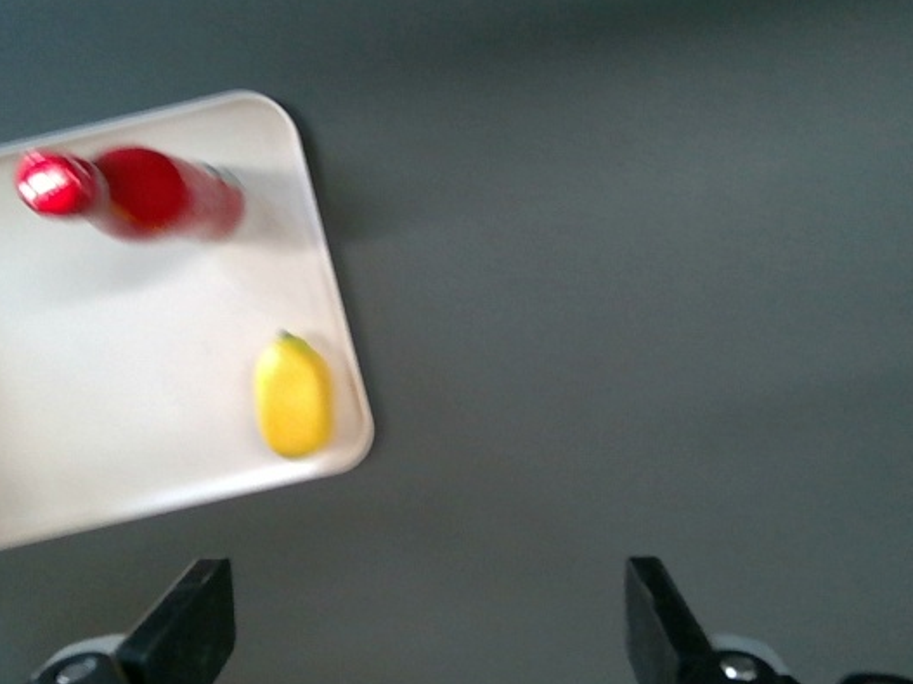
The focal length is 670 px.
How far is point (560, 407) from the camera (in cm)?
48.4
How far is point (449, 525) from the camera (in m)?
0.493
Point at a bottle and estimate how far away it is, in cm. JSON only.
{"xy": [137, 193], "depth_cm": 31.5}
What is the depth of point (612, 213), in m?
0.465
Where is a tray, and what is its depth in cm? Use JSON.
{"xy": [77, 361], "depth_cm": 46.2}
